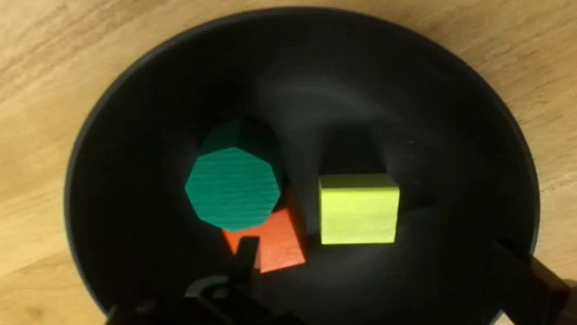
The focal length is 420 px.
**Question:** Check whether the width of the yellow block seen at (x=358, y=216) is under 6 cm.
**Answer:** yes

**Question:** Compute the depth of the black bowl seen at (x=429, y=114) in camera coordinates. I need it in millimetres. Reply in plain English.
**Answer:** The distance between the lens and the black bowl seen at (x=429, y=114) is 178 mm.

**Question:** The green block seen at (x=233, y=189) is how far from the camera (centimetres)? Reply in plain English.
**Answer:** The green block seen at (x=233, y=189) appears at a camera distance of 17.3 cm.

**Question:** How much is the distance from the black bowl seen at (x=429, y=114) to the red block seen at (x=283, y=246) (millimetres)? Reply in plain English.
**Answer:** The actual distance between the black bowl seen at (x=429, y=114) and the red block seen at (x=283, y=246) is close to 87 mm.

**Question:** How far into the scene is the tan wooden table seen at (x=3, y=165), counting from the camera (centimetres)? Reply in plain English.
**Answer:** Relative to the camera, the tan wooden table seen at (x=3, y=165) sits at a depth of 21.5 cm.

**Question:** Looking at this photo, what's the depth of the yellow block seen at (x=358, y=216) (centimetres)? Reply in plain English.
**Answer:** The z-distance from the camera to the yellow block seen at (x=358, y=216) is 19.2 cm.

